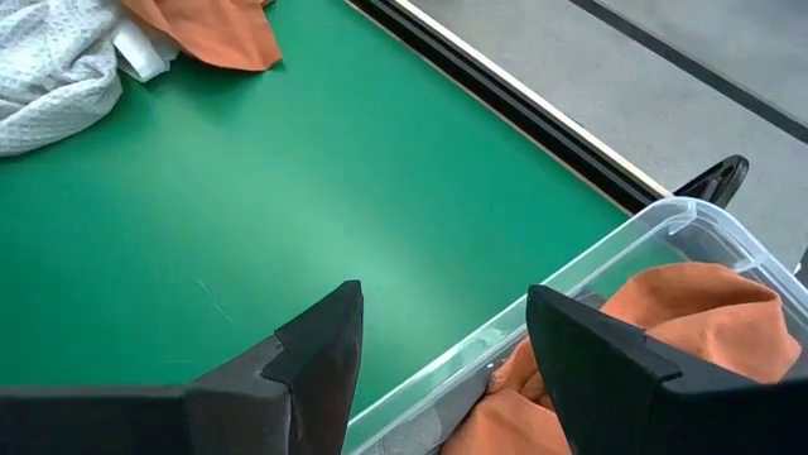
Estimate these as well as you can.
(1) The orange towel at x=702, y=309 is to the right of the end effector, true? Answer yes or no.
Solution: yes
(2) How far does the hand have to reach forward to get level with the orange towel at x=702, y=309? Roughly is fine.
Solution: Measured along the approach axis, the fingertips are short of the orange towel at x=702, y=309 by 10 centimeters.
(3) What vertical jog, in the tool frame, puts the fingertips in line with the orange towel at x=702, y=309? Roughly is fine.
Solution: The up/down move of the end effector in its own frame that lines it up with the orange towel at x=702, y=309 is 6 centimeters down.
